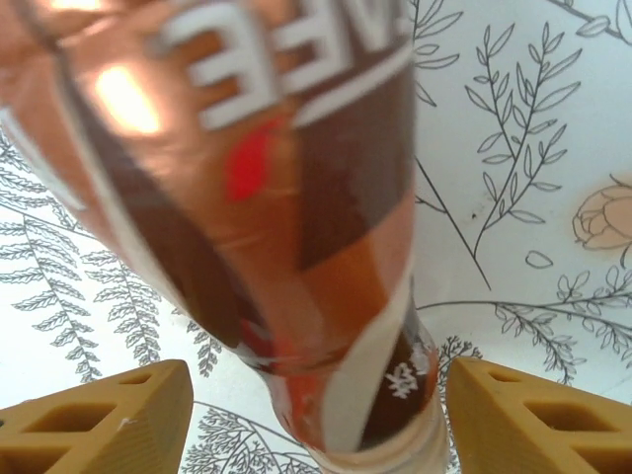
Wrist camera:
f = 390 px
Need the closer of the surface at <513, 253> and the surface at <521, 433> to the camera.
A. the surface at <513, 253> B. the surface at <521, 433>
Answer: B
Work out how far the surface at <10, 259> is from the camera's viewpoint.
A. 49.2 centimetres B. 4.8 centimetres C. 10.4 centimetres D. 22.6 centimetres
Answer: C
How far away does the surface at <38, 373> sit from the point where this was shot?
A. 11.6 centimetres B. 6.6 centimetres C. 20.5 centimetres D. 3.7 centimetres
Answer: A
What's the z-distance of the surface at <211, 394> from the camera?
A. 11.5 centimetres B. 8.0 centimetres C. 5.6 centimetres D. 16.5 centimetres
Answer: A
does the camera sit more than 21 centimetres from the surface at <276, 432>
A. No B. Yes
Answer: A
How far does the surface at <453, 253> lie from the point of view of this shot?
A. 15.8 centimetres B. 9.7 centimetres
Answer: B
